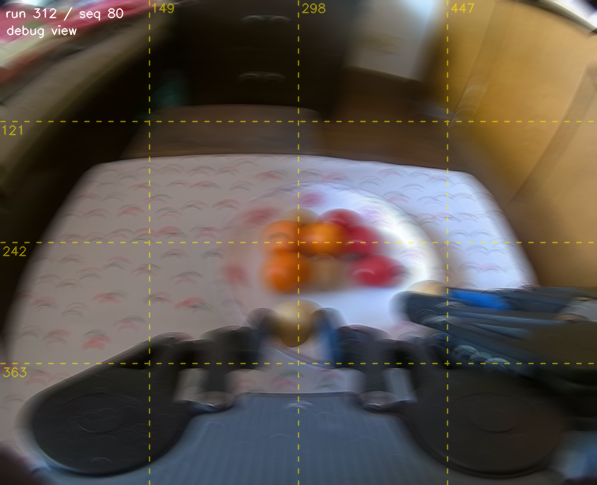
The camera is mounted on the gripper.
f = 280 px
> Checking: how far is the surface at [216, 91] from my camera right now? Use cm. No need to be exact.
About 76 cm
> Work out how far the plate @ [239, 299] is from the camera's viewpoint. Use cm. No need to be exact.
About 20 cm
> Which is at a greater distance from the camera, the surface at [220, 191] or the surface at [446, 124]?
The surface at [446, 124]
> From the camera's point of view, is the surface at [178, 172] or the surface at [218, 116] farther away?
The surface at [218, 116]
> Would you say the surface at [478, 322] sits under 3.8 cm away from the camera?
No
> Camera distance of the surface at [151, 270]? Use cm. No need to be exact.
About 23 cm
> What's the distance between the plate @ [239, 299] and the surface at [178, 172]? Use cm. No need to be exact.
About 21 cm
